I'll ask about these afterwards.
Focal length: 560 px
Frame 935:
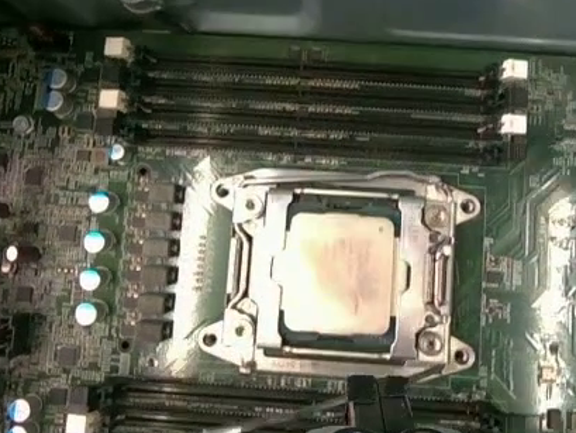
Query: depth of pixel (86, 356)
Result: 0.219 m
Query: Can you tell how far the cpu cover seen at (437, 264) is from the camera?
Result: 0.202 m
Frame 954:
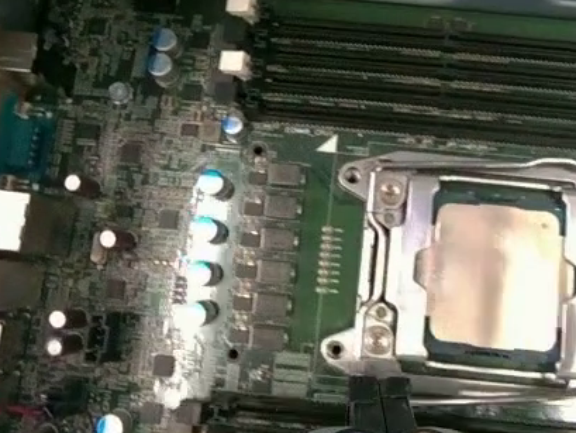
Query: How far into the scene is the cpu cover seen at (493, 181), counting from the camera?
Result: 0.174 m
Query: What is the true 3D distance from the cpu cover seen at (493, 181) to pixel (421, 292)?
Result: 0.043 m
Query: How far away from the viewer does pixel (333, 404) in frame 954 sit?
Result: 0.173 m
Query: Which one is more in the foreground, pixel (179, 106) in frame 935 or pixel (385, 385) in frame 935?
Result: pixel (385, 385) in frame 935
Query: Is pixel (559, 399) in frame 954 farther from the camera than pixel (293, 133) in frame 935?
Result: no
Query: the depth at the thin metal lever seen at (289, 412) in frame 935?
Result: 0.208 m
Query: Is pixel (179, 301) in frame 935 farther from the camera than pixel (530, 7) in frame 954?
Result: yes
